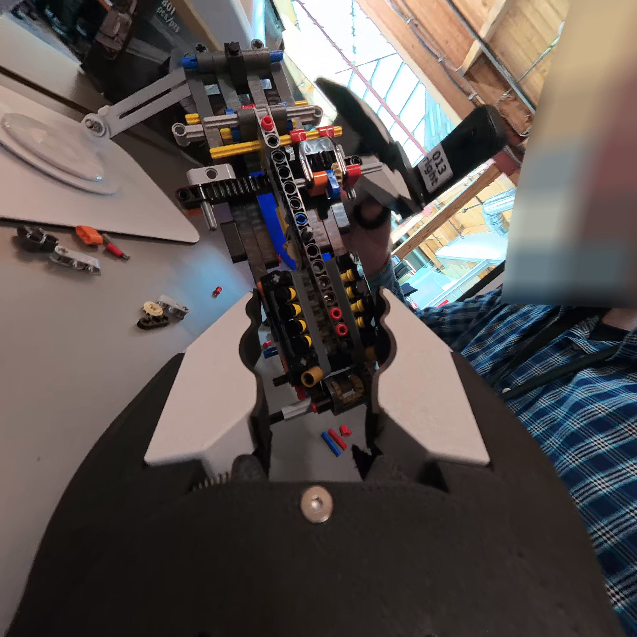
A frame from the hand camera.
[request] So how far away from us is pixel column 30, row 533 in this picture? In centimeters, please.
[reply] 8.7 centimeters
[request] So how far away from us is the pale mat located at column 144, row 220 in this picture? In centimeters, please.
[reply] 25.7 centimeters
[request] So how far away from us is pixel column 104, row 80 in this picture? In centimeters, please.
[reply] 40.3 centimeters
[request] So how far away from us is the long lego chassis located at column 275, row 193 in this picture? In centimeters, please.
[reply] 13.3 centimeters
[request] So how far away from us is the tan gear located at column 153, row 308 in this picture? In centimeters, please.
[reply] 19.0 centimeters
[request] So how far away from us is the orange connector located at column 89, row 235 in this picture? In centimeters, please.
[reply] 18.4 centimeters
